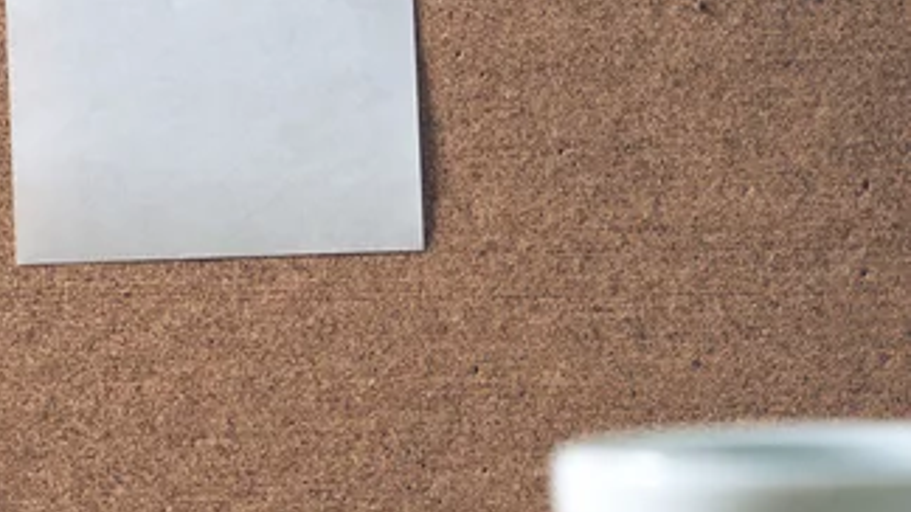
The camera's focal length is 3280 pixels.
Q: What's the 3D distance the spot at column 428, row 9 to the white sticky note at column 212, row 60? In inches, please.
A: 1.7
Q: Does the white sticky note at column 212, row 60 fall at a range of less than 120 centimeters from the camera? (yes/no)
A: Yes.
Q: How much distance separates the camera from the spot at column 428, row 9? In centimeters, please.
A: 62.3
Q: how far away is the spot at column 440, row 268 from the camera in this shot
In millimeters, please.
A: 628
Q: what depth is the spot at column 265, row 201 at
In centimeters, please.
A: 63.0
